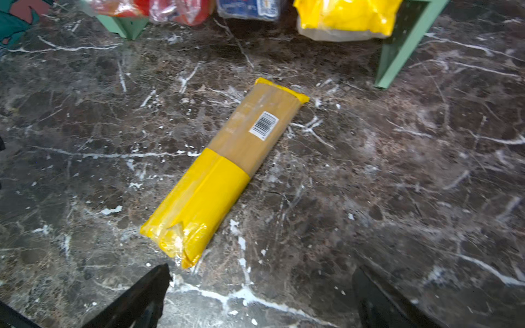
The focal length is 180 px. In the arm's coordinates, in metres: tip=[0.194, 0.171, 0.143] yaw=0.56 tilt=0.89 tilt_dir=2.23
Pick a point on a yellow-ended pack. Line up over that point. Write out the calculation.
Yellow-ended pack: at (183, 224)
Going straight down, the gripper lands at: (272, 264)
Gap right in the image ≈ -0.099 m
Gap up in the image ≈ 0.040 m
Image right, in the arm's axes = (cos(yaw), sin(yaw)) = (cos(0.56), sin(0.56)) = (0.847, 0.531)
Image up, in the arm's axes = (-sin(yaw), cos(yaw)) = (-0.531, 0.847)
Move = gap right · image right + gap up · image up = -0.099 · (0.847, 0.531) + 0.040 · (-0.531, 0.847) = (-0.105, -0.019) m
Target = tip + move = (0.194, 0.171) + (-0.105, -0.019) = (0.089, 0.152) m
Distance to move = √((-0.105)² + (-0.019)²) = 0.107 m
Already lined up (within 0.02 m)? 0.107 ≥ 0.02, so no
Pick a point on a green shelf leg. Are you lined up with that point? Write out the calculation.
Green shelf leg: at (418, 12)
Going straight down, the gripper lands at: (272, 264)
Gap right in the image ≈ 0.173 m
Gap up in the image ≈ 0.235 m
Image right, in the arm's axes = (cos(yaw), sin(yaw)) = (cos(0.56), sin(0.56)) = (0.847, 0.531)
Image up, in the arm's axes = (-sin(yaw), cos(yaw)) = (-0.531, 0.847)
Move = gap right · image right + gap up · image up = 0.173 · (0.847, 0.531) + 0.235 · (-0.531, 0.847) = (0.022, 0.291) m
Target = tip + move = (0.194, 0.171) + (0.022, 0.291) = (0.216, 0.462) m
Distance to move = √(0.022² + 0.291²) = 0.292 m
Lined up (within 0.02 m)? 0.292 ≥ 0.02, so no
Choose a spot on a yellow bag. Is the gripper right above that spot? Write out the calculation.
Yellow bag: at (341, 15)
Going straight down, the gripper lands at: (272, 264)
Gap right in the image ≈ 0.068 m
Gap up in the image ≈ 0.167 m
Image right, in the arm's axes = (cos(yaw), sin(yaw)) = (cos(0.56), sin(0.56)) = (0.847, 0.531)
Image up, in the arm's axes = (-sin(yaw), cos(yaw)) = (-0.531, 0.847)
Move = gap right · image right + gap up · image up = 0.068 · (0.847, 0.531) + 0.167 · (-0.531, 0.847) = (-0.031, 0.178) m
Target = tip + move = (0.194, 0.171) + (-0.031, 0.178) = (0.163, 0.349) m
Distance to move = √((-0.031)² + 0.178²) = 0.181 m
Lined up (within 0.02 m)? 0.181 ≥ 0.02, so no
